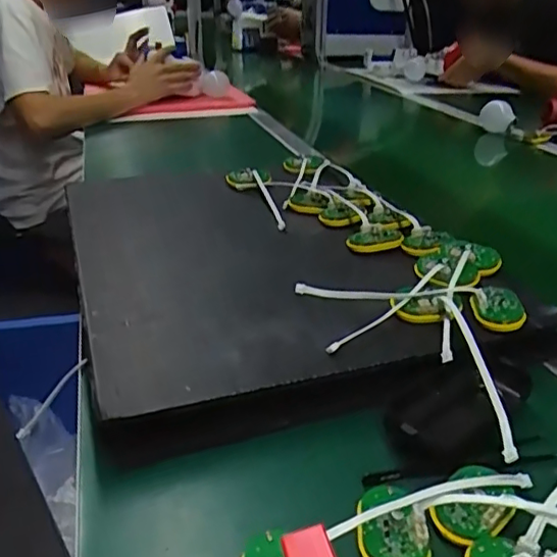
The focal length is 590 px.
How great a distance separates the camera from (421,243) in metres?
0.548

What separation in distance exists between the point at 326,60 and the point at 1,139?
3.010ft

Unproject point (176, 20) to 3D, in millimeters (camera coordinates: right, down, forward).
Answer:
(-359, -910, 2085)

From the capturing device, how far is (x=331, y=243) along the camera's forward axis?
1.854 feet

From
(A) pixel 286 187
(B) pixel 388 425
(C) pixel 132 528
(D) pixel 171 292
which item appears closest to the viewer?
(C) pixel 132 528

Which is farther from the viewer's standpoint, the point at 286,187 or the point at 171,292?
the point at 286,187

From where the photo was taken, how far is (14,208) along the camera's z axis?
139.3 centimetres

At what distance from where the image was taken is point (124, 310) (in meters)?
0.459

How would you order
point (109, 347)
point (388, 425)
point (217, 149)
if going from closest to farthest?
point (388, 425)
point (109, 347)
point (217, 149)

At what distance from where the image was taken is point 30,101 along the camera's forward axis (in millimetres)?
1102

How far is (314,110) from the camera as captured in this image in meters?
1.829

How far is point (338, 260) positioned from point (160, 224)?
0.807 feet

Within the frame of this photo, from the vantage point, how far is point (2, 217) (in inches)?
56.70

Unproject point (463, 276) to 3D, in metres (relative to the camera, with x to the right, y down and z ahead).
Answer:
(0.147, -0.001, 0.467)

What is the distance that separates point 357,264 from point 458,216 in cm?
105.1

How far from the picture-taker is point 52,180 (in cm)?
127.0

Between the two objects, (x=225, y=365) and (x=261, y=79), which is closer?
(x=225, y=365)

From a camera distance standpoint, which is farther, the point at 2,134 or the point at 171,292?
the point at 2,134

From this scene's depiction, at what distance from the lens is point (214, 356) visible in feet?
1.290

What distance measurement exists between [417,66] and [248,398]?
1325 millimetres

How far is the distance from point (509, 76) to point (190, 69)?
0.731 meters

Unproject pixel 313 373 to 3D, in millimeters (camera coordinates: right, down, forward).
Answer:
(23, 62, 384)

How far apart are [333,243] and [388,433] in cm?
23.7
